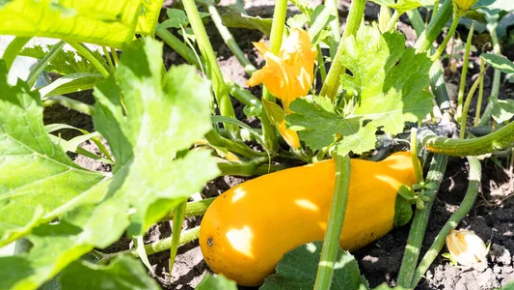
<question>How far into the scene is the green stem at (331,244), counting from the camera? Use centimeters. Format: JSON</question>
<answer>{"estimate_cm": 80.8}</answer>
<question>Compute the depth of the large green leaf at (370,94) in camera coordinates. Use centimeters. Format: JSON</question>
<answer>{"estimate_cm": 80.6}</answer>
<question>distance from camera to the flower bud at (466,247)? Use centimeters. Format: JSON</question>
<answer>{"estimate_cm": 89.7}</answer>
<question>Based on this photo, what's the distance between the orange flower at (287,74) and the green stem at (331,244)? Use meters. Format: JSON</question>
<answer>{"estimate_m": 0.165}</answer>
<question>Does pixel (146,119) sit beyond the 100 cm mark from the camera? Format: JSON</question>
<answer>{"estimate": false}</answer>
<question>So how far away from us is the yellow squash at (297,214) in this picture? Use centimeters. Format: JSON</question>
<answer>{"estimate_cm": 88.6}</answer>
